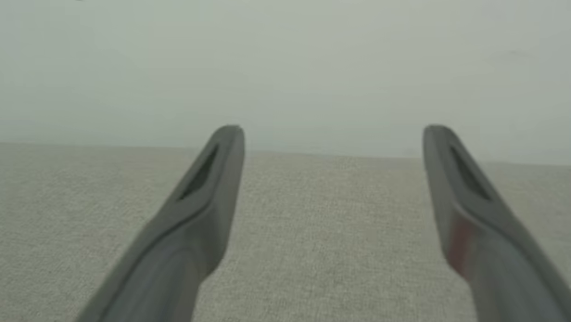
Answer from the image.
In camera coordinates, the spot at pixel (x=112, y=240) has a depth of 15.7 inches.
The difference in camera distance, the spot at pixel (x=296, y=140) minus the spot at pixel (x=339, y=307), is 16.3 inches.
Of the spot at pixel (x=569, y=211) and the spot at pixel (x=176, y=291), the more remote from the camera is the spot at pixel (x=569, y=211).
